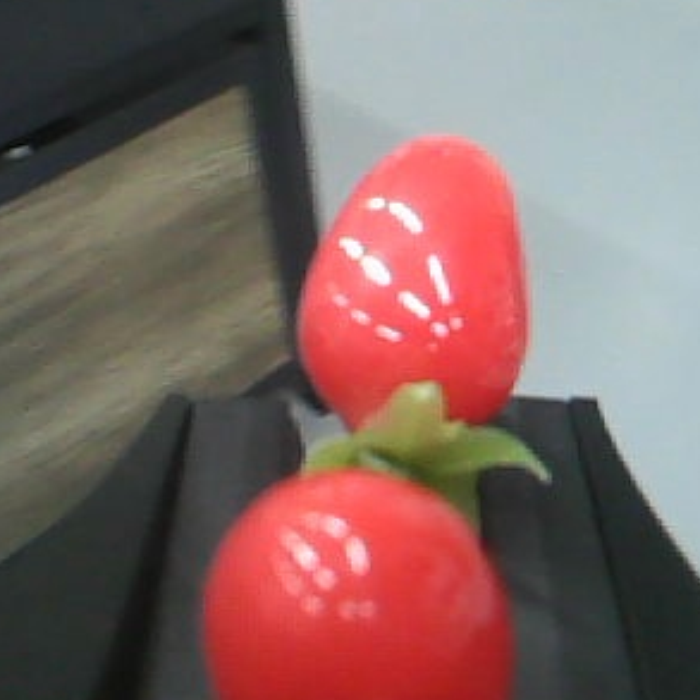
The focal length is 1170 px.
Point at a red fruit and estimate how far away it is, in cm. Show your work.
Location: (354, 600)
Edge pixels: (206, 637), (510, 637)
Size in the image = 510 - 206 = 304 px
Real size ~ 2.1 cm
Depth = focal length * real size / size in the image = 1170 * 2.1 / 304 = 8.1 cm
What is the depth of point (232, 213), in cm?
125.3
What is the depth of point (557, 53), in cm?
220.6
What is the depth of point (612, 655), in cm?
8.6
